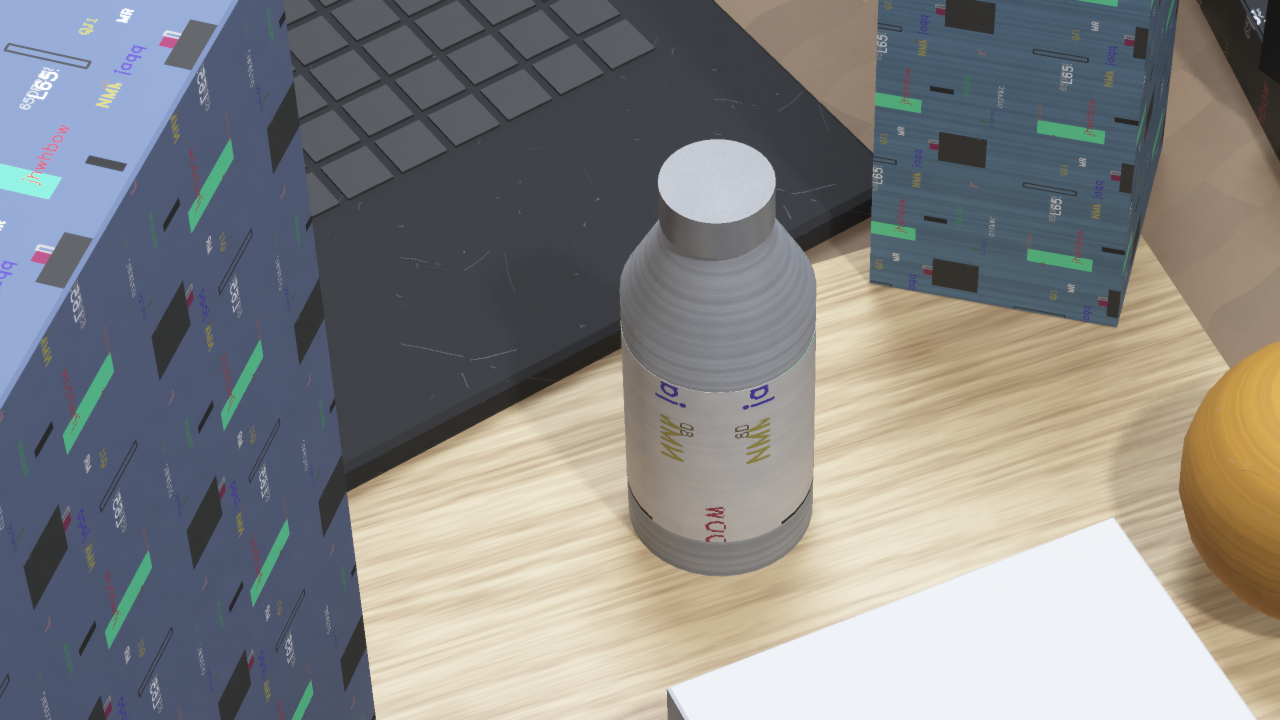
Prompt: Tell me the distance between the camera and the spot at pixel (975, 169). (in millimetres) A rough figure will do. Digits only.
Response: 1056

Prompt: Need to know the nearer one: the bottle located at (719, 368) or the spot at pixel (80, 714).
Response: spot at pixel (80, 714)

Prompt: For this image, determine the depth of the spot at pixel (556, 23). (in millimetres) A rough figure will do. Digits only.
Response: 1164

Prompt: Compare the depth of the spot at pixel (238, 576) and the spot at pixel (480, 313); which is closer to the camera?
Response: spot at pixel (238, 576)

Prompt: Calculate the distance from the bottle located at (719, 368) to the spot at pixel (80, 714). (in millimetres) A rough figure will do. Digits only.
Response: 259

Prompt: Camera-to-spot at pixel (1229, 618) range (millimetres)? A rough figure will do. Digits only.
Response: 1018

